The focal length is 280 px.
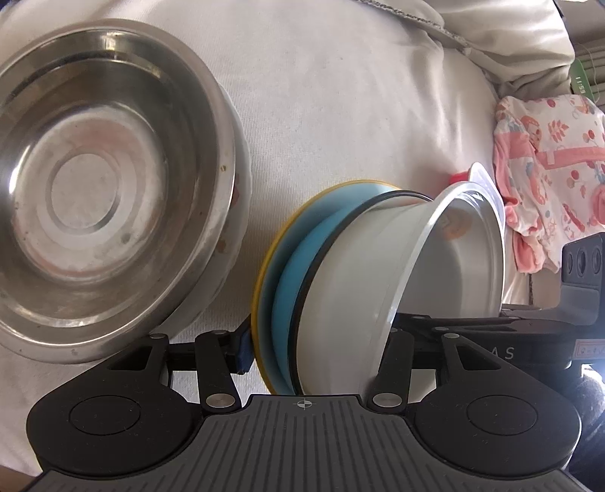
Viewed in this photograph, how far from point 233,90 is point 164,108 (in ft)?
0.225

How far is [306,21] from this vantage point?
0.217m

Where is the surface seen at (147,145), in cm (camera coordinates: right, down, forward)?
(-9.4, -6.3, 14.5)

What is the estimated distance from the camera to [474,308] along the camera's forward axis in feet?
0.522

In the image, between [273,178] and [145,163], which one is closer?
[145,163]

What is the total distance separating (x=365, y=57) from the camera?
0.250m

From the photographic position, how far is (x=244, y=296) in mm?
187

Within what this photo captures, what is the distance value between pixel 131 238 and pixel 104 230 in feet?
0.062

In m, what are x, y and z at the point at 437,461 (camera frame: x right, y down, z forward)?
(0.026, 0.041, 0.039)

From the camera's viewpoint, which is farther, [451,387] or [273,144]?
[273,144]

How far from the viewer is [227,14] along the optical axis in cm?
17.9

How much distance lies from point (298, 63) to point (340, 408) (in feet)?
0.829

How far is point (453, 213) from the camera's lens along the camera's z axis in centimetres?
14.4

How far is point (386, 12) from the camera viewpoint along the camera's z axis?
0.281 meters

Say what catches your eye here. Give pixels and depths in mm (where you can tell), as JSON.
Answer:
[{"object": "pink-patterned cloth", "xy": [548, 158]}, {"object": "steel bowl", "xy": [102, 189], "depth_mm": 137}]

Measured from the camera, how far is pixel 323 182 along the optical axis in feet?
0.718

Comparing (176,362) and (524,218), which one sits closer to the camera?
(176,362)

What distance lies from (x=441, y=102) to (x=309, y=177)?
0.810 feet
